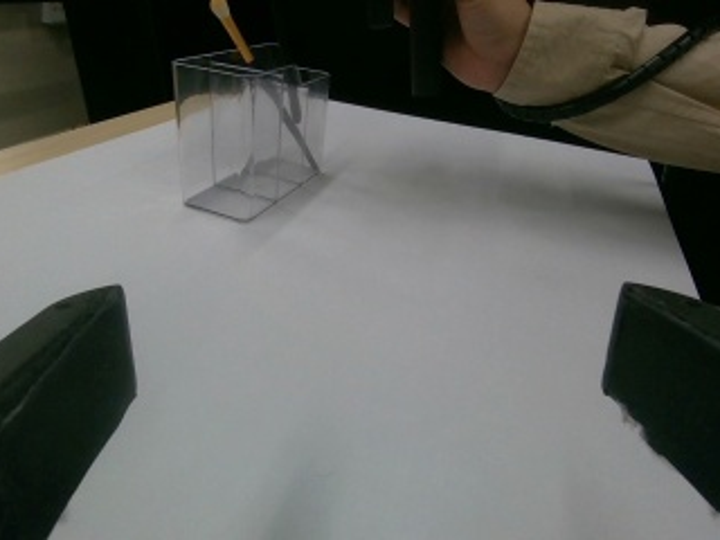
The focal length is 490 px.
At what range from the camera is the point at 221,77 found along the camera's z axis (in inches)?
11.78

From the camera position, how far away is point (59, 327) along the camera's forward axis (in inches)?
2.62

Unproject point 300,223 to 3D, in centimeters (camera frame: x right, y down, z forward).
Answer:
(-4.4, -3.3, 35.3)

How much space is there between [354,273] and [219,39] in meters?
1.182

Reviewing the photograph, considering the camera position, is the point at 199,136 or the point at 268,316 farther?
the point at 199,136

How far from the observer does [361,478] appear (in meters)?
0.184

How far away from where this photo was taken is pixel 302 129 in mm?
376

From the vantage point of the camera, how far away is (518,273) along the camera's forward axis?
332mm

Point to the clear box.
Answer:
[250, 136]

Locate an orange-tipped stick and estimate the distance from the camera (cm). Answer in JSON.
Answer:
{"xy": [230, 28], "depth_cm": 35.0}

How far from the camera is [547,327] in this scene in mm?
284

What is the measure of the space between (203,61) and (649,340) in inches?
13.03

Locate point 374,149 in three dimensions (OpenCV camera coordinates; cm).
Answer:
(1.4, -12.5, 51.0)

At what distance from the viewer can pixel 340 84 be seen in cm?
103.7

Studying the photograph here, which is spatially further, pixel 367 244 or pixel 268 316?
pixel 367 244

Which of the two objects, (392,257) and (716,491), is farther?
(392,257)

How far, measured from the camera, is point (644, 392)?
0.294 ft

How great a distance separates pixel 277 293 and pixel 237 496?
126 millimetres

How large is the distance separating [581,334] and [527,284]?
0.049 metres
